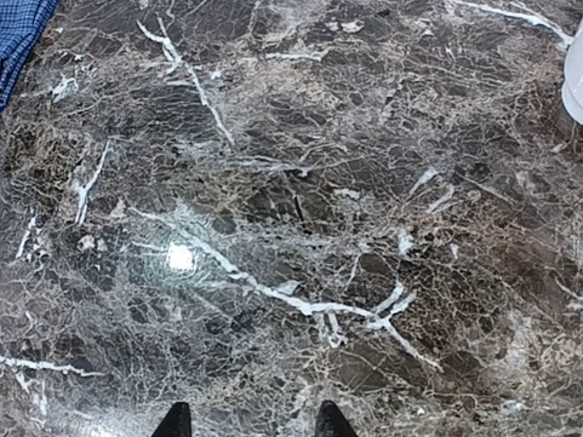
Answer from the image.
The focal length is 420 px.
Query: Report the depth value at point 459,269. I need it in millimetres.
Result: Roughly 232 mm from the viewpoint.
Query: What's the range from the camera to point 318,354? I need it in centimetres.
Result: Its depth is about 23.6 cm.
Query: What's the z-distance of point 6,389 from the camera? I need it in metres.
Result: The camera is 0.267 m from point 6,389.
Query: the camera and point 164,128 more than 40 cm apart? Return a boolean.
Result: False
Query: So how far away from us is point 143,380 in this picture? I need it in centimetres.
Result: Around 25.0 cm.
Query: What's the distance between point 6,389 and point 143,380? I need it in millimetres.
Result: approx 141 mm
